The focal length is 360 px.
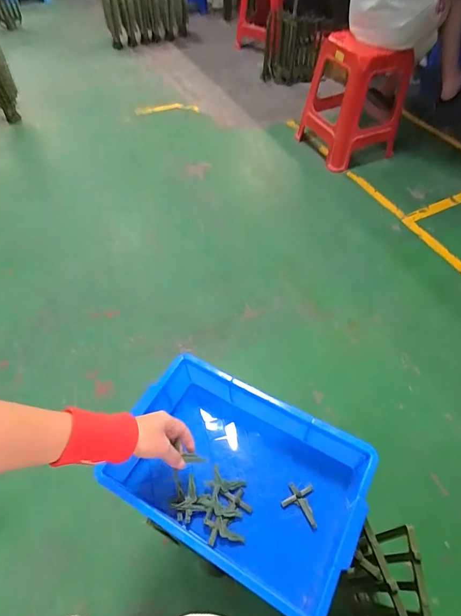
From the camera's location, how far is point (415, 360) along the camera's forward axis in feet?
3.879

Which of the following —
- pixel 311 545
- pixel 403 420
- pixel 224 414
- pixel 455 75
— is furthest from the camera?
pixel 455 75

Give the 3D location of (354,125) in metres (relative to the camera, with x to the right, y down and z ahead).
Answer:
(0.560, -0.819, 1.648)

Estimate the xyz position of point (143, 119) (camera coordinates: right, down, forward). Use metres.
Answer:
(-0.481, -1.035, 2.016)

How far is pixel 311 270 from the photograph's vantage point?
150.9 centimetres

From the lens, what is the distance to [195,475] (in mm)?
611

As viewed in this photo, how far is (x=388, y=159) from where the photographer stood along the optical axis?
180.2 cm

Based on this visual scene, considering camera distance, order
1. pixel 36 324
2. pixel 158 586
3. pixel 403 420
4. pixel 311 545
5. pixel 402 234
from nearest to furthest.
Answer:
1. pixel 311 545
2. pixel 158 586
3. pixel 403 420
4. pixel 36 324
5. pixel 402 234

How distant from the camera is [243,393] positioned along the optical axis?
0.622 meters

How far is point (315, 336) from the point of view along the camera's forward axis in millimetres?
1203

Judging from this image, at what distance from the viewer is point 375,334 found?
121.9 centimetres

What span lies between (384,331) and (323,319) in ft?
0.685

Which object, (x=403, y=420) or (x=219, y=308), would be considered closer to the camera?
(x=403, y=420)

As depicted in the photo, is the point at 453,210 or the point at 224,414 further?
the point at 453,210

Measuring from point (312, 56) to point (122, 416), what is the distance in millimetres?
2428

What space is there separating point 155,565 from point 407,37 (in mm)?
2001

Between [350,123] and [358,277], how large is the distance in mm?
710

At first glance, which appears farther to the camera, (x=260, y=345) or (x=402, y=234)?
(x=402, y=234)

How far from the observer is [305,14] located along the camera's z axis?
80.09 inches

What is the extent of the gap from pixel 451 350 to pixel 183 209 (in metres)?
1.250

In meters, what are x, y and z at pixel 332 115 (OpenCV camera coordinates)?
(0.528, -0.992, 1.897)

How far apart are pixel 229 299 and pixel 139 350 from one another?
0.374m

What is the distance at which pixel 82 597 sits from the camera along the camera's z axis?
0.833 metres
